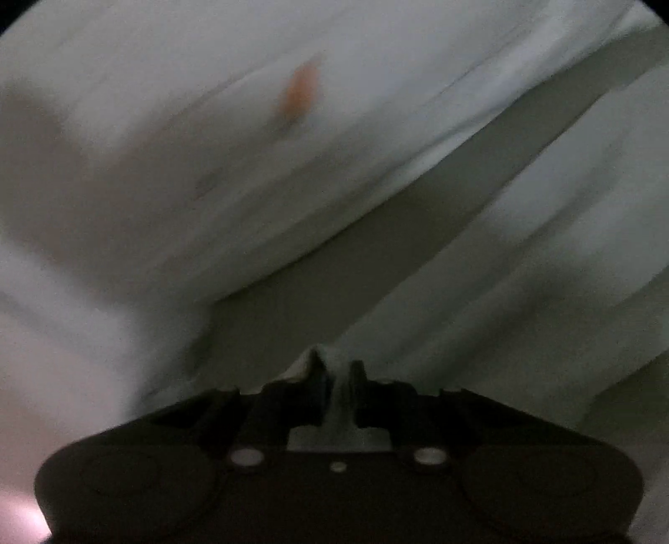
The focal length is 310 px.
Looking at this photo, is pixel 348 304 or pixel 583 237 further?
pixel 348 304

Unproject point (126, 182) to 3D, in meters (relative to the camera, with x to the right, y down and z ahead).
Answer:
(-0.211, -0.109, 0.248)

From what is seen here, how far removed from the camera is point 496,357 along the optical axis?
19.3 cm

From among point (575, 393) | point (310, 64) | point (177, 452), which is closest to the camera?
point (177, 452)

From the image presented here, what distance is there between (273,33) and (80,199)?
0.266m

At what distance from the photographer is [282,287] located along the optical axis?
0.410m

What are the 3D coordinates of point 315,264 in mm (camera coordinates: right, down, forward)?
(-27, -33, 383)

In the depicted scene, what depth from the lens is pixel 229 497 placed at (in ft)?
0.146

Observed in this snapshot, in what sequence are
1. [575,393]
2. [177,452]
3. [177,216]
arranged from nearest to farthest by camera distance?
[177,452]
[575,393]
[177,216]

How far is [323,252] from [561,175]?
278 millimetres

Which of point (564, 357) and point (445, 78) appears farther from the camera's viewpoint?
point (445, 78)

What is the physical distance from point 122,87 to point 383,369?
12.88 inches

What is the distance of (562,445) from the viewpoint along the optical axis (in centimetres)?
5.0

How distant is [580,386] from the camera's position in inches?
5.62

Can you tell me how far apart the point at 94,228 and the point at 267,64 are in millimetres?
269

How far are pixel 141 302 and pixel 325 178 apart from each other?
1.123 feet

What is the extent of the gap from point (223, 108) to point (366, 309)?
227mm

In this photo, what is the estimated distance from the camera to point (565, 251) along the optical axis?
0.182 meters

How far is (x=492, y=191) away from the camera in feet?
0.834

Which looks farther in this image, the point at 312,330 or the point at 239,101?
the point at 312,330

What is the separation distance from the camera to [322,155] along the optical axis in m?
0.283

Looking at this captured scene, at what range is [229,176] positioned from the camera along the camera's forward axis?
275mm

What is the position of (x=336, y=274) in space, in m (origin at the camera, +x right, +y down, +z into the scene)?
(-0.001, -0.018, 0.351)
